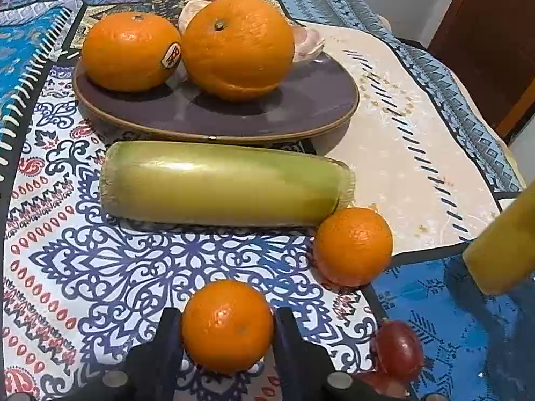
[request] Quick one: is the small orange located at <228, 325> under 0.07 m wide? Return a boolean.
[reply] True
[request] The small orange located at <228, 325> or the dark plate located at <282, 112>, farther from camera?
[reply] The dark plate.
